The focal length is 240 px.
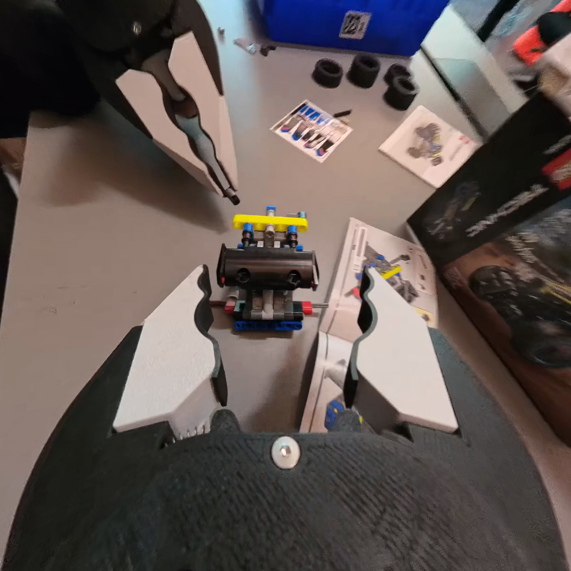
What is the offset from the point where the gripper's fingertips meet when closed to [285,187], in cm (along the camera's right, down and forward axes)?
(0.0, -9.7, 11.8)

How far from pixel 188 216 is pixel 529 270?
0.295m

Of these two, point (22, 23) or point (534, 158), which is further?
point (22, 23)

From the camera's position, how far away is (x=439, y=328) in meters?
0.238

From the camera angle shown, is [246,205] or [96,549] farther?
[246,205]

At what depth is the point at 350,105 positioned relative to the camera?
347 millimetres

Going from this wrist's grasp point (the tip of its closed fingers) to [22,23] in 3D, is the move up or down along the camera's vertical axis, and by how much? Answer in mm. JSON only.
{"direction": "up", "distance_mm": 203}

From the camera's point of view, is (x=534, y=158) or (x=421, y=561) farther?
(x=534, y=158)

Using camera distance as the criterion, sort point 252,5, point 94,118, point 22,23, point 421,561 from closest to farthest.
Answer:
point 421,561
point 22,23
point 94,118
point 252,5

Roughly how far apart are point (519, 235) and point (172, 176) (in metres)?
0.313

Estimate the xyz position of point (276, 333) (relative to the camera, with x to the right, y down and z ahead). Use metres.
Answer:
(-0.008, 0.042, 0.208)

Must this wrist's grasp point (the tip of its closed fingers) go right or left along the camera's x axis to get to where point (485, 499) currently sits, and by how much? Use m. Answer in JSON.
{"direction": "right", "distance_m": 0.039}

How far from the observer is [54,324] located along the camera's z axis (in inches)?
7.11

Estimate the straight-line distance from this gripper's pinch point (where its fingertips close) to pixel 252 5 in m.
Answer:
0.520

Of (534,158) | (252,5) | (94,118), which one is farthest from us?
(252,5)

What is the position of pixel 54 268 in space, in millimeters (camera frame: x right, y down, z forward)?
(-189, -13, 195)

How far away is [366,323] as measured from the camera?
3.97 inches

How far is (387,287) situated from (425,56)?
57.7cm

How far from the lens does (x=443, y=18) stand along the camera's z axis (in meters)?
0.516

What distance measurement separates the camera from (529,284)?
190 millimetres

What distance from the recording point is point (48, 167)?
0.227m

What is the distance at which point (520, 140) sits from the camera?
0.168 m

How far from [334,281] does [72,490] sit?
204 millimetres

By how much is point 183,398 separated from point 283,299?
0.126 metres

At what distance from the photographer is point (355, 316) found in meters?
0.215

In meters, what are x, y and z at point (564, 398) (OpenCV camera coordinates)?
(0.231, 0.094, 0.199)

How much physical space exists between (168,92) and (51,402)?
251 millimetres
